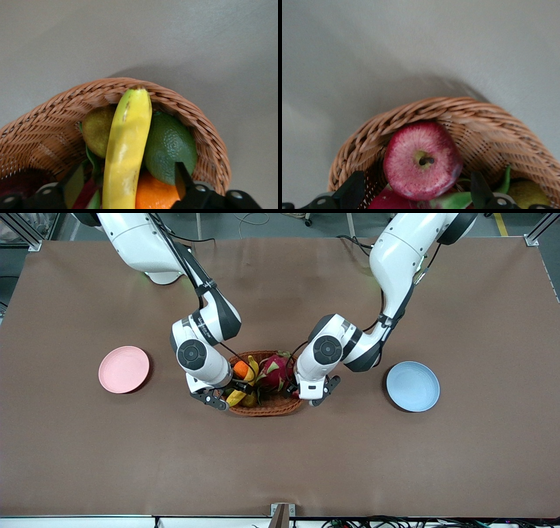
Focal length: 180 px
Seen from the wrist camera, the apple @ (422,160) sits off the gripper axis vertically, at 23 millimeters up.
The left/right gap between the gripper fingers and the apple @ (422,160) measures 5 millimeters to the right.
